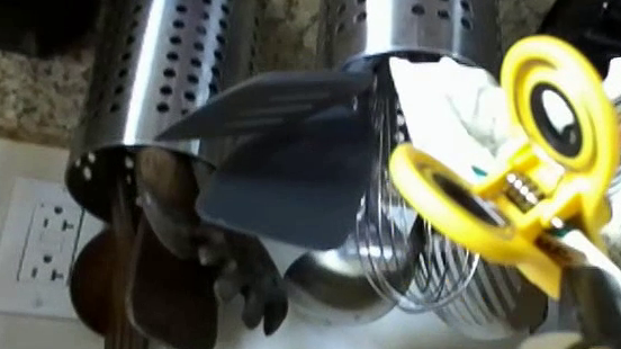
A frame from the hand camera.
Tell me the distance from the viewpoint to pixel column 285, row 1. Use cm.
About 69.5 cm

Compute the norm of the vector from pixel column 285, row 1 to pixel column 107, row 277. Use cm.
About 26.0 cm

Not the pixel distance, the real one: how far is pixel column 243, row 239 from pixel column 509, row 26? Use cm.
About 31.5 cm

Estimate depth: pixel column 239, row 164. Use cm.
About 45.4 cm

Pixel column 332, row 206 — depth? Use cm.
About 43.9 cm

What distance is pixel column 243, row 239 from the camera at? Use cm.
About 52.0 cm

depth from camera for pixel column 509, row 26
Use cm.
About 69.1 cm

